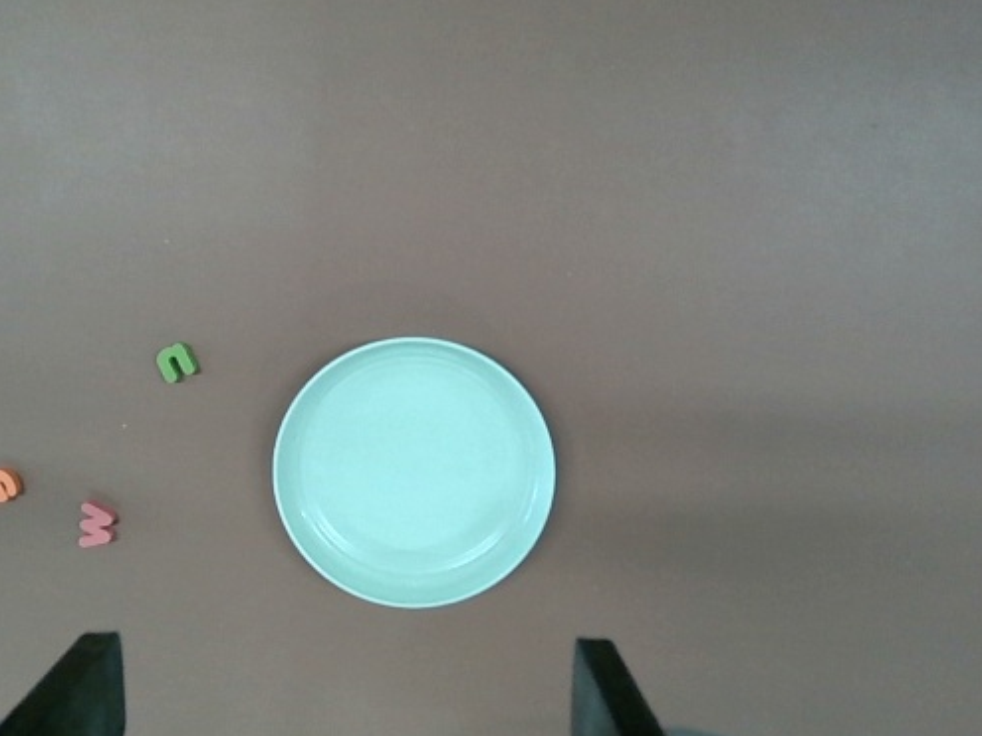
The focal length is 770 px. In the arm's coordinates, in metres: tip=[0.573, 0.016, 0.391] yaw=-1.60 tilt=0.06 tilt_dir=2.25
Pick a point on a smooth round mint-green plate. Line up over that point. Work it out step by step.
Smooth round mint-green plate: pixel (415, 453)
Spot straight below the gripper: (408, 376)
Error right in the picture: about 0.004 m
Error up in the picture: about -0.057 m
Picture right, in the arm's axes = (cos(yaw), sin(yaw)) = (cos(-1.60), sin(-1.60)) = (-0.029, -1.000)
Picture up, in the arm's axes = (-sin(yaw), cos(yaw)) = (1.000, -0.029)
Move = error right * picture right + error up * picture up = 0.004 * (-0.029, -1.000) + (-0.057) * (1.000, -0.029) = (-0.057, -0.002) m
Target = tip + move = (0.573, 0.016) + (-0.057, -0.002) = (0.516, 0.014) m
Distance to move = sqrt((-0.057)^2 + (-0.002)^2) = 0.057 m
Lined up before the move (within 0.02 m)? 0.057 >= 0.02, so no
